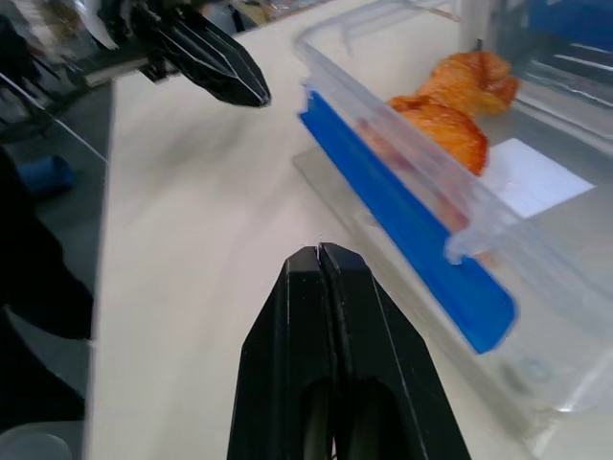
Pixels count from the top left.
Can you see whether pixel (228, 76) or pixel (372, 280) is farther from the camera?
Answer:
Pixel (228, 76).
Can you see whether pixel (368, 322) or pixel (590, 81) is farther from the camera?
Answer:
Pixel (590, 81).
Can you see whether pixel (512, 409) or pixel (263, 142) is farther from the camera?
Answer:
Pixel (263, 142).
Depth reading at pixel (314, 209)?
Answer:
0.247 m.
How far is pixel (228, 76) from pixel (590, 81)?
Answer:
0.201 m.
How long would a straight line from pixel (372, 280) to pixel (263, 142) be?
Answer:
0.255 m.
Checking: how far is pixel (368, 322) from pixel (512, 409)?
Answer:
0.123 m.
